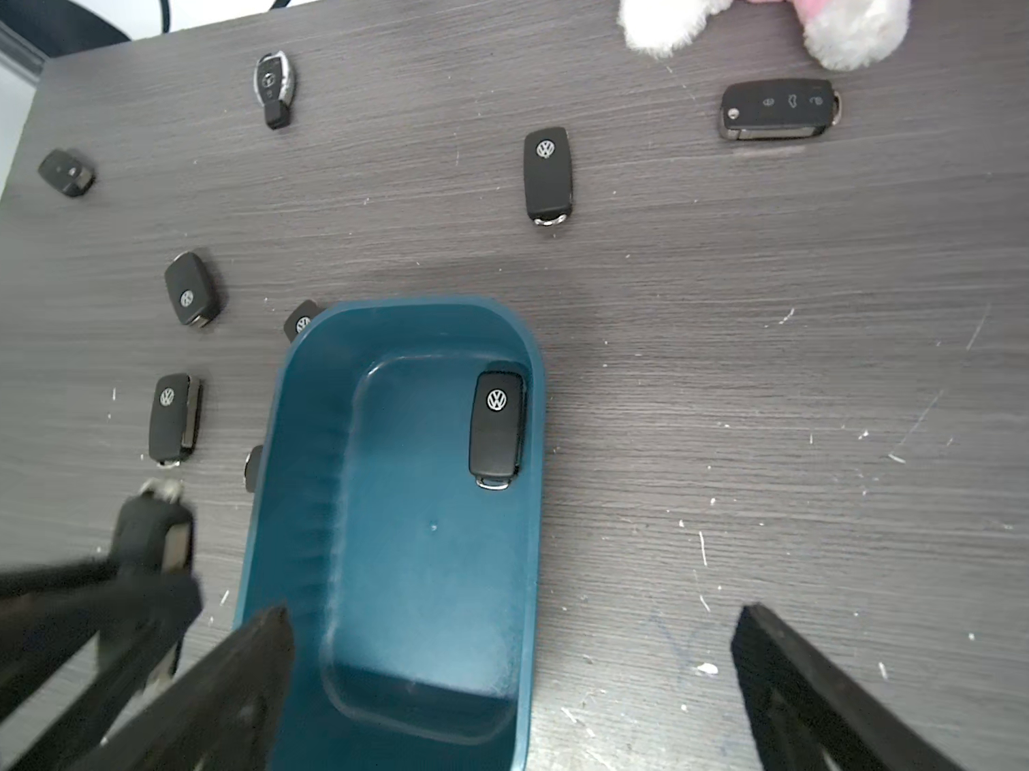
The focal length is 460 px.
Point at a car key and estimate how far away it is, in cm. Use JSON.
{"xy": [771, 109], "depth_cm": 29.2}
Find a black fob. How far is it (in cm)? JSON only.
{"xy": [189, 284], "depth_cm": 39.6}
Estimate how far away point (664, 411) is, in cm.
28.2
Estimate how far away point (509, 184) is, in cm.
35.1
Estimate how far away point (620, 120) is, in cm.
33.8
